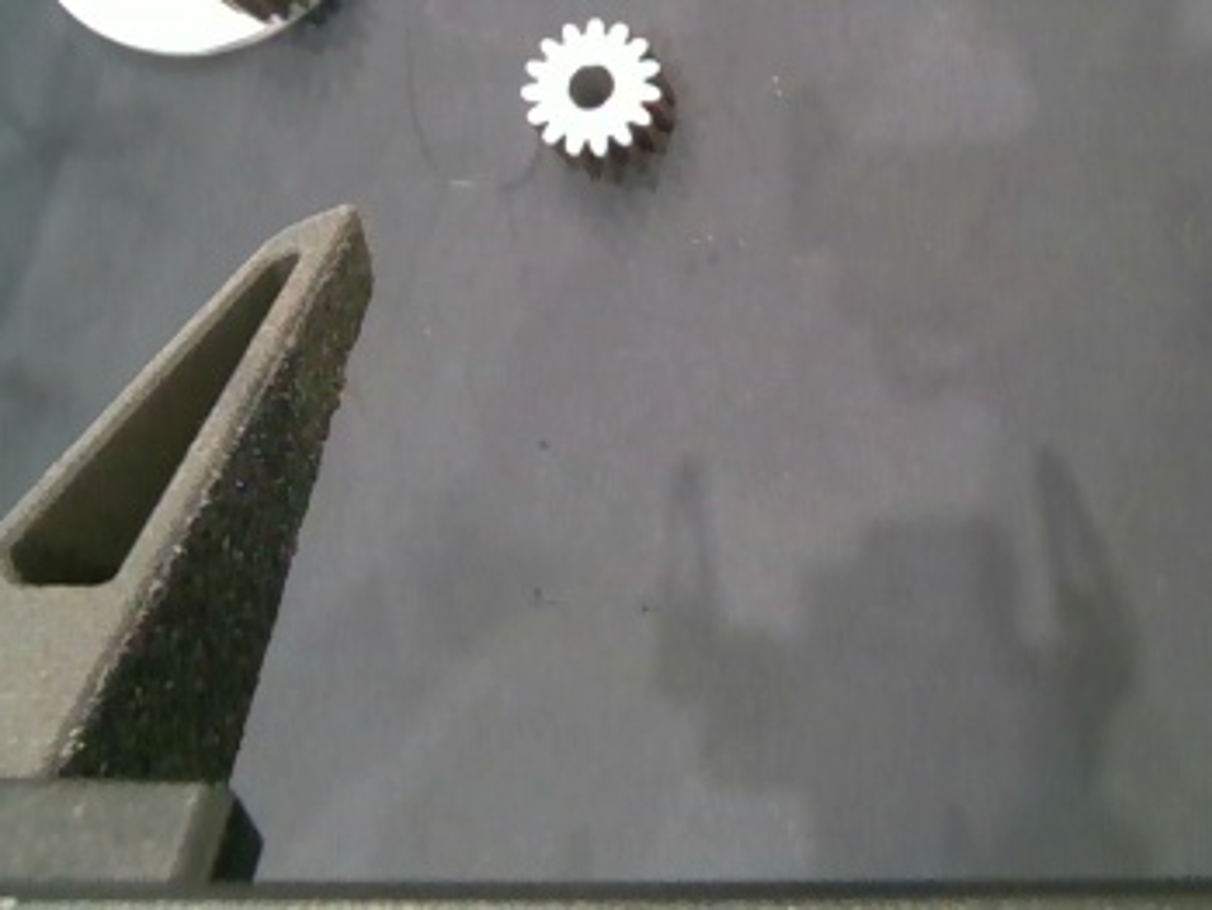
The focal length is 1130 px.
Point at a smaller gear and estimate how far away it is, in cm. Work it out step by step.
Location: (602, 105)
Edges: (538, 129), (657, 65)
Size in the image = sqrt((657 - 538)^2 + (129 - 65)^2) = 135 px
Physical size: about 4.0 cm
Depth = focal length * physical size / size in the image = 1130 * 4.0 / 135 = 33.5 cm
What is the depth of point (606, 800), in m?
0.323
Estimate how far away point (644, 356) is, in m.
0.344
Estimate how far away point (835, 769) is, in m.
0.314
